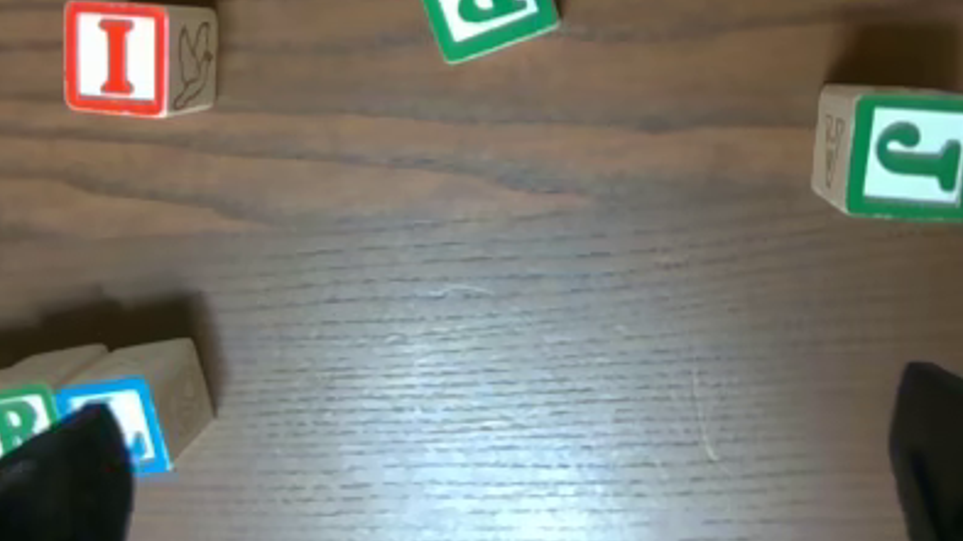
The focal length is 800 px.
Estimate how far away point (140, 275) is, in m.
0.26
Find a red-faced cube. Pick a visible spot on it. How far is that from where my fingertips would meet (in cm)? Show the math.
Where the fingertips would meet: at (483, 456), depth ≈ 9.5 cm
Red-faced cube: at (140, 47), depth ≈ 21.2 cm
Forward = object depth - fingertip depth = 21.2 - 9.5 = 11.7 cm
Right of the fingertips ≈ -9.2 cm
Down from the fingertips ≈ -6.6 cm
Straight-line distance = sqrt(forward^2 + right^2 + down^2) = sqrt(11.7^2 + (-9.2)^2 + (-6.6)^2) = 16.3 cm
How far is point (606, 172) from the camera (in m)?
0.23
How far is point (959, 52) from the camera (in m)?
0.22
